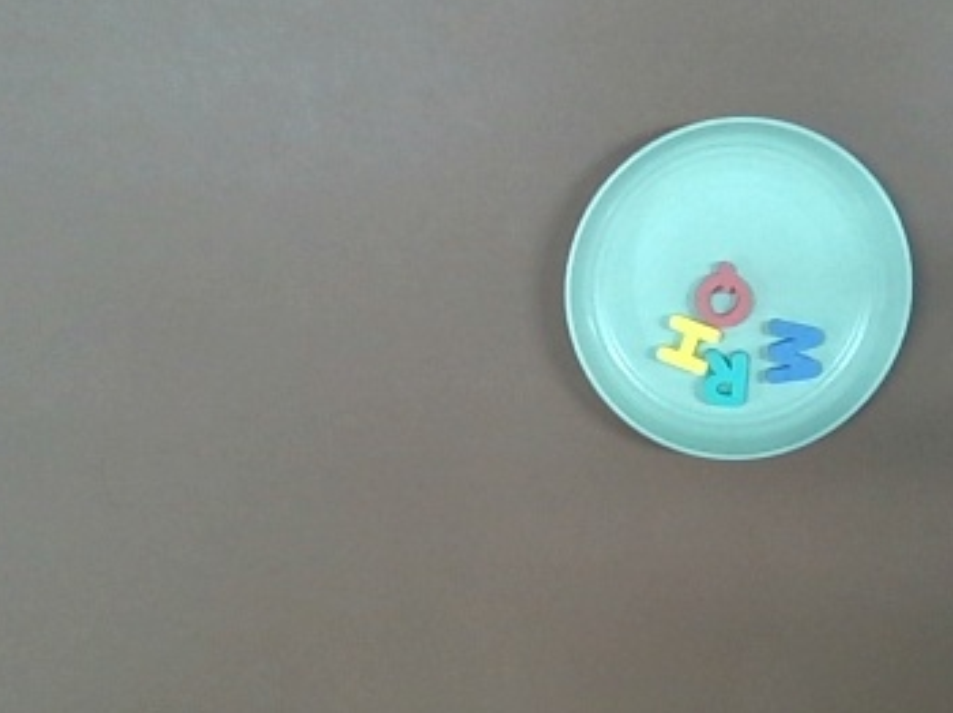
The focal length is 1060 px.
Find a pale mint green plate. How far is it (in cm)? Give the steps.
Pixel: (766, 194)
Edge pixels: (564, 288), (910, 288)
Size in the image = 910 − 564 = 346 px
Actual size ≈ 20.0 cm
Depth = focal length × actual size ÷ size in the image = 1060 × 20.0 ÷ 346 = 61.3 cm
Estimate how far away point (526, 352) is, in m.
0.644
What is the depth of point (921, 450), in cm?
65.5
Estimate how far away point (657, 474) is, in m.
0.661
